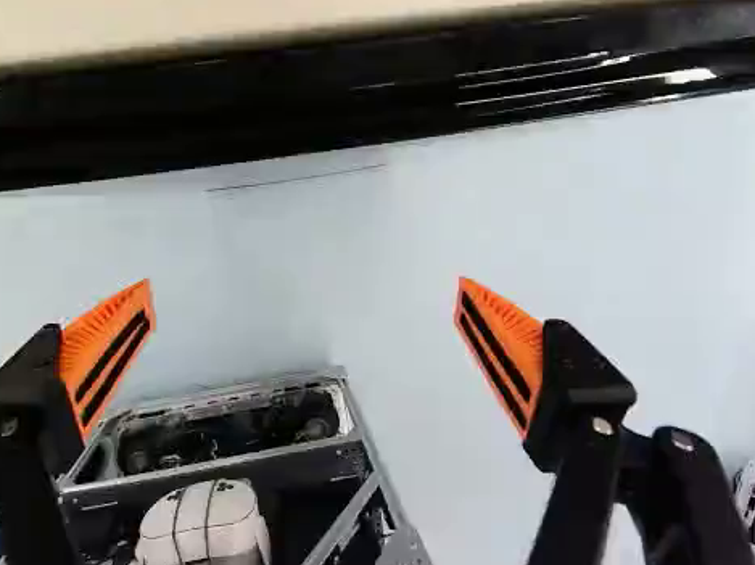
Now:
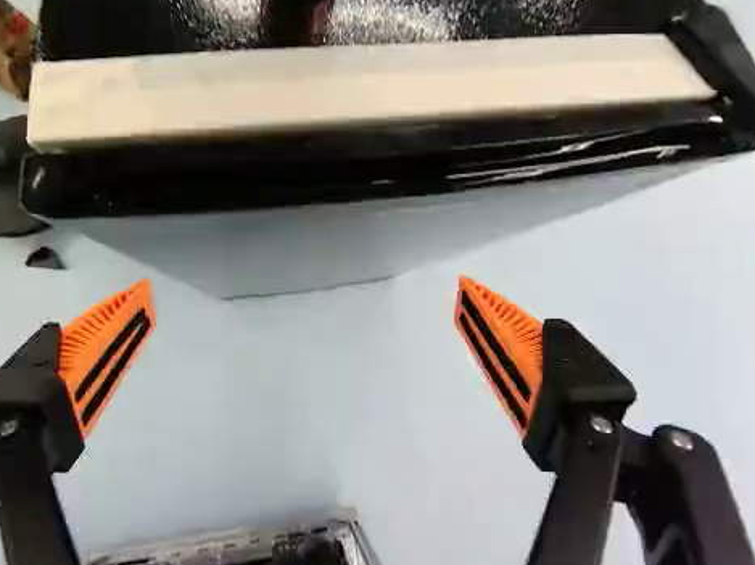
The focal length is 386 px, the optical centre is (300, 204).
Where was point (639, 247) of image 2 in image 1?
[656, 124]
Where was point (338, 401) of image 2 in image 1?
[329, 281]
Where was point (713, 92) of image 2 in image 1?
out of view
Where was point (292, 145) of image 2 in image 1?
[221, 75]
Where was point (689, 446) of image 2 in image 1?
on the gripper
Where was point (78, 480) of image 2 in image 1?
hidden
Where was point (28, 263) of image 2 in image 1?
out of view
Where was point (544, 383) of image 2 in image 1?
on the gripper
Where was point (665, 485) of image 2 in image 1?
on the gripper
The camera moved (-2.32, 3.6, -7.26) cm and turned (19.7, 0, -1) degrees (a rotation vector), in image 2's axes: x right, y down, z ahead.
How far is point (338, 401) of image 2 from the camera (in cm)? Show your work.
In image 1: (329, 281)
Lens distortion: small
Without the rotation = (329, 281) rotated by (-19.7, 0, 1) degrees = (330, 436)
Disparity in y = 436 − 401 = 35 px
Pixels from centre = 436 − 204 = 232 px
Depth = (focal length × move down − pixels from centre × move ahead) / disparity = (386 × 3.6 − 232 × (-7.26)) / 35 = (1389.6 − (-1684.32)) / 35 = 3073.92 / 35 = 87.8 cm
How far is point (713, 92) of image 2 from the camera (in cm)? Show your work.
In image 1: out of view, so can't triangulate
Depth by eye ≈ 25.2 cm
